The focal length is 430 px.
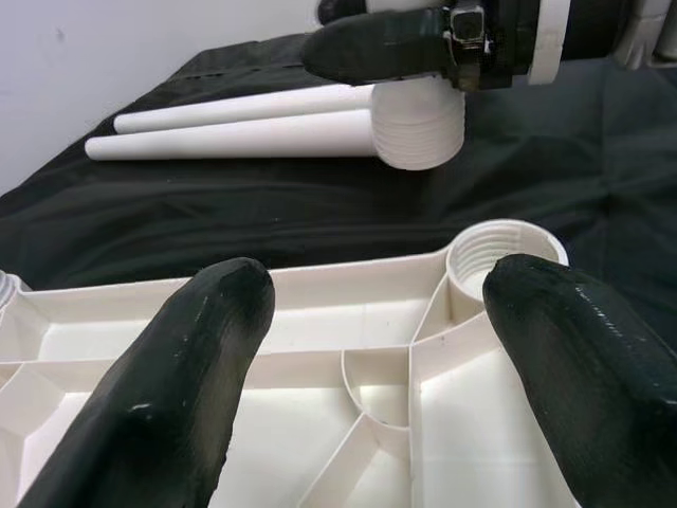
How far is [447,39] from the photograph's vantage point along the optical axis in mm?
169

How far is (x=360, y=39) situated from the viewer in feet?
0.58

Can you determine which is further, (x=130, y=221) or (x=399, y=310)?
(x=130, y=221)

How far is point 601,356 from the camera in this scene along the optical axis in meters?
0.06

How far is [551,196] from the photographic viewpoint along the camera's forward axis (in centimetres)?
26.4

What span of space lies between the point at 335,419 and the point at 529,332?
13.1 cm

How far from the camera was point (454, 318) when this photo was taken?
0.688ft

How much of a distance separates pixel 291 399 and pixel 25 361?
0.545 feet

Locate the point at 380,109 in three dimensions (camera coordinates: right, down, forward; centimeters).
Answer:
(2.0, -8.2, 24.9)

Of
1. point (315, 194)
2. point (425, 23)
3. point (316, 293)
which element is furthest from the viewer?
point (315, 194)

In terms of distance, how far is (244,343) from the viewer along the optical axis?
0.08 m

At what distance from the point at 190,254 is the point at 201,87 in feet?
1.20

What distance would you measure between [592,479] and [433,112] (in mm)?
203

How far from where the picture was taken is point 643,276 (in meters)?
0.21

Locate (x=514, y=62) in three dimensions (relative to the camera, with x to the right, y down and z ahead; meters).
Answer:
(0.070, -0.077, 0.176)

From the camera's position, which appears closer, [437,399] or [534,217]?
[437,399]

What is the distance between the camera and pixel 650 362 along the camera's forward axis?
5.8cm

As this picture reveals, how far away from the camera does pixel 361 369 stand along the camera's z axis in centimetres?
19.7

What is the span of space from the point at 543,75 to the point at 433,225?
111 millimetres

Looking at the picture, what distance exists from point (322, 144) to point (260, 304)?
0.898 ft

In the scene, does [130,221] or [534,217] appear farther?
[130,221]

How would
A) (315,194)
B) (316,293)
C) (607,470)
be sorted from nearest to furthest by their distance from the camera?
(607,470)
(316,293)
(315,194)

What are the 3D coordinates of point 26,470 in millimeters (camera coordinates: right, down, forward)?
(-159, 110, 212)
